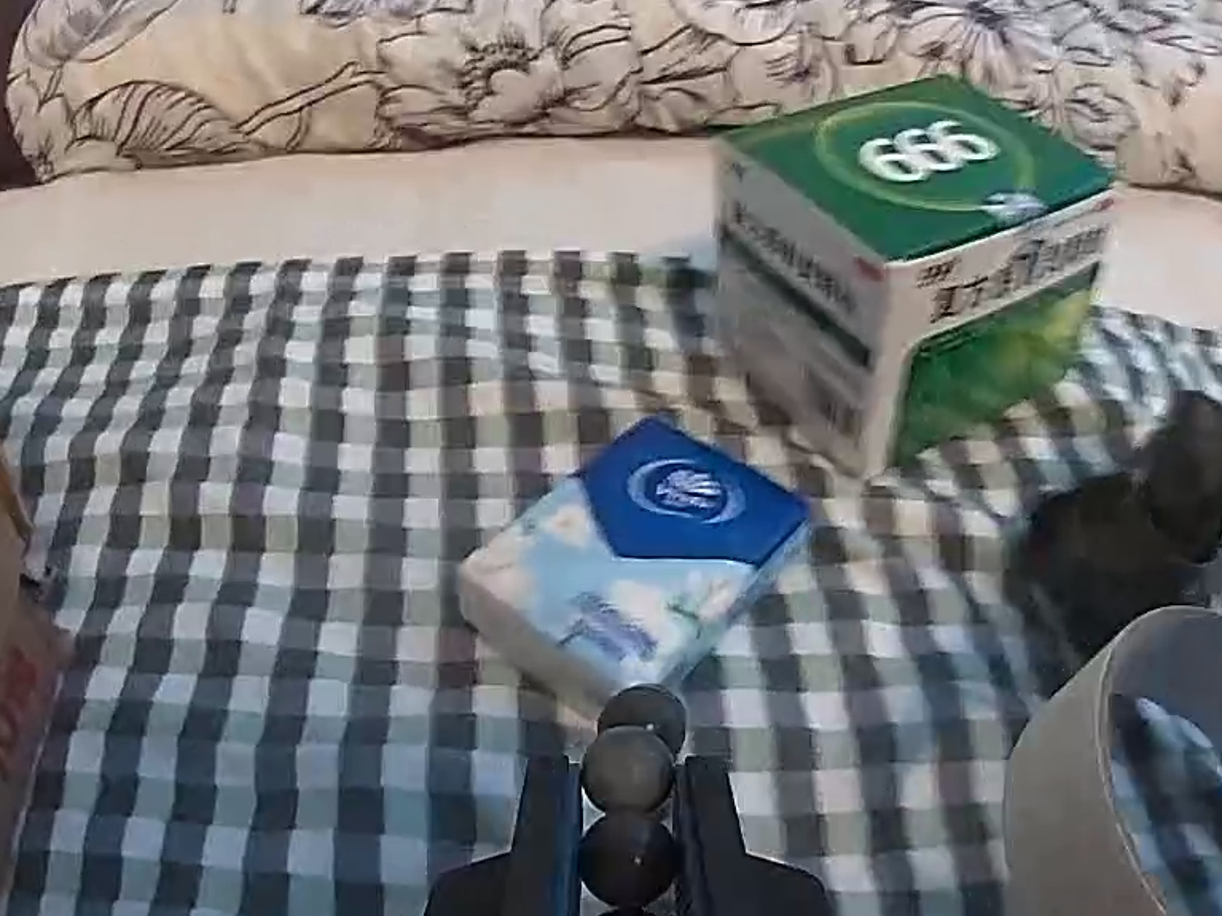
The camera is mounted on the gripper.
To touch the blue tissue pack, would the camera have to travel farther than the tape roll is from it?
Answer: yes
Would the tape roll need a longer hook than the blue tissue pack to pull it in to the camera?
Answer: no
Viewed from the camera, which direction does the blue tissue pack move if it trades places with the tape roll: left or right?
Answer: right
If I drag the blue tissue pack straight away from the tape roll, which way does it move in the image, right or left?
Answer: left
